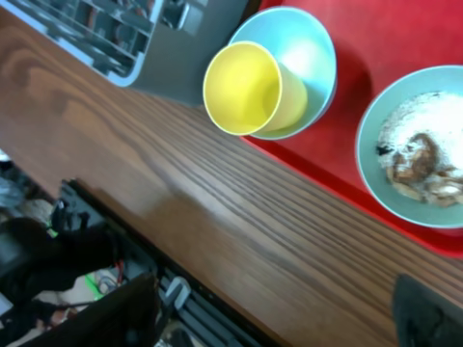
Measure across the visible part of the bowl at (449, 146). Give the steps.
Physical span ≈ 12.0 cm
Edges: (449, 66), (449, 227)
Span in the image = 227 − 66 = 161 px
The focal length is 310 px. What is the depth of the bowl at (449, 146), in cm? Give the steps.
Distance = focal length × physical span / span in the image = 310 × 12.0 / 161 = 23.1 cm
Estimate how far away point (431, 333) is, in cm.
7.2
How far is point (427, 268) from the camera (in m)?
0.281
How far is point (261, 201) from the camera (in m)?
0.355
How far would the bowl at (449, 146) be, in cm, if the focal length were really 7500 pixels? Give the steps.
Distance = focal length × physical span / span in the image = 7500 × 12.0 / 161 = 559.0 cm
